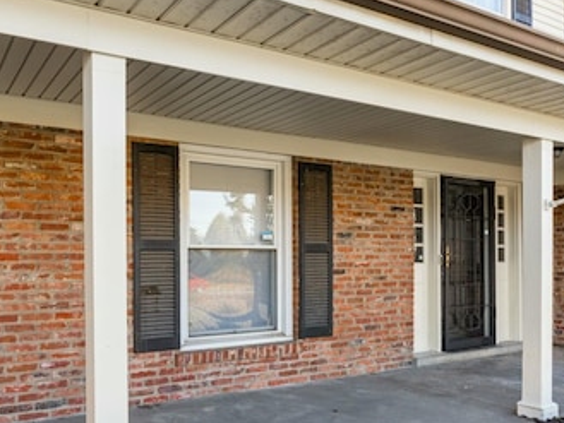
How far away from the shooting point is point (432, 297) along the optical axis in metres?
6.58

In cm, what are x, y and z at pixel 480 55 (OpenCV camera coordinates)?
(117, -91, 351)

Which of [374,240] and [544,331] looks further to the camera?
[374,240]

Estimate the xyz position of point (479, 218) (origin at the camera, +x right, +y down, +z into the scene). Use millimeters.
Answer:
(2417, 111, 7111)

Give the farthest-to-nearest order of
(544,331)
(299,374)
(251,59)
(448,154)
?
1. (448,154)
2. (299,374)
3. (544,331)
4. (251,59)

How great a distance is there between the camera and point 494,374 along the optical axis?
581 centimetres

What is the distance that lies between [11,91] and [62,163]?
0.62 m

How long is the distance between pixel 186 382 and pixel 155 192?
1.63 metres

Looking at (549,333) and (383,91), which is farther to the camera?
(549,333)

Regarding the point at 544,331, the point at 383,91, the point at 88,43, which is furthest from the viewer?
the point at 544,331

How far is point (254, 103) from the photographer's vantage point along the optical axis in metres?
4.05

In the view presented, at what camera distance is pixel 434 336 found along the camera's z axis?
651 centimetres

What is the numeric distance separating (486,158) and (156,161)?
3994 mm

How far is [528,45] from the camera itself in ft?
11.9

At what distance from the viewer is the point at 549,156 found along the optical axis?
15.2 feet

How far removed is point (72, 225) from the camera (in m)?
4.11

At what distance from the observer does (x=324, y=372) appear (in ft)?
17.8

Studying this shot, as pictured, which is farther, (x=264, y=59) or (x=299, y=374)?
(x=299, y=374)

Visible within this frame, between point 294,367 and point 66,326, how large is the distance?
220 centimetres

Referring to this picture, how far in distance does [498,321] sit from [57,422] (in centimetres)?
560

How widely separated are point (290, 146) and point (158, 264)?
172 cm

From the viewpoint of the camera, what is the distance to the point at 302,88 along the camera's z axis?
331 cm

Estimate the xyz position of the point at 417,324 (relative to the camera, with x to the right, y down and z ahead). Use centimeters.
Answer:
(154, 132, 642)
